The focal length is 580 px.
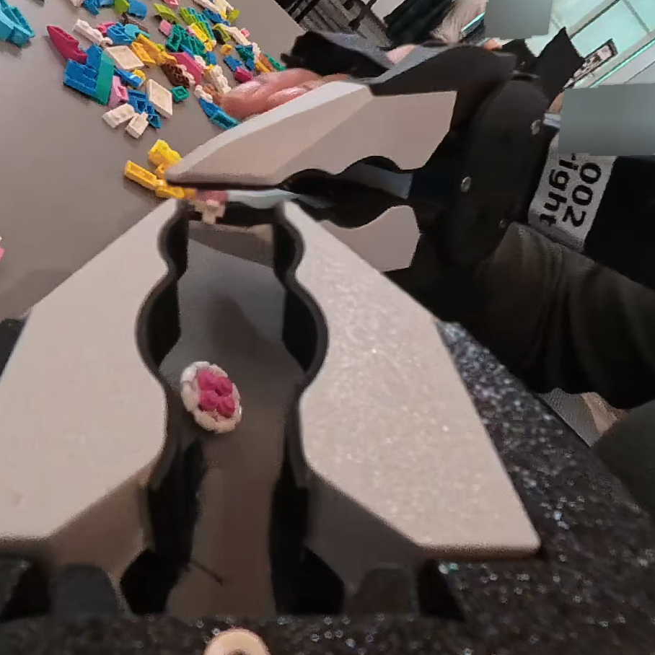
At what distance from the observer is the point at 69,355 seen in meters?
0.08

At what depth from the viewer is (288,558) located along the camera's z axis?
21.6cm

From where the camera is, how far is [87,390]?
7.8 cm

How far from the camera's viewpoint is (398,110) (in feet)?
0.58

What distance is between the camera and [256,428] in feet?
0.78

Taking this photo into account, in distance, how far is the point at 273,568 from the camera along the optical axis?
209 millimetres

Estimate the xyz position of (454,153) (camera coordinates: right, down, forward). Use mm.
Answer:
(42, -63, 209)

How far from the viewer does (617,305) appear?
38.8 centimetres

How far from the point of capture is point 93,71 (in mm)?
273

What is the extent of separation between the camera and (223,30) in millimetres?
455

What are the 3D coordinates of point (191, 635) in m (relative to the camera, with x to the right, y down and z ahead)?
(-0.013, 0.027, 0.054)

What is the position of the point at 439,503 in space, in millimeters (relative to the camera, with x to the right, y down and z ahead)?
(12, 20, 73)
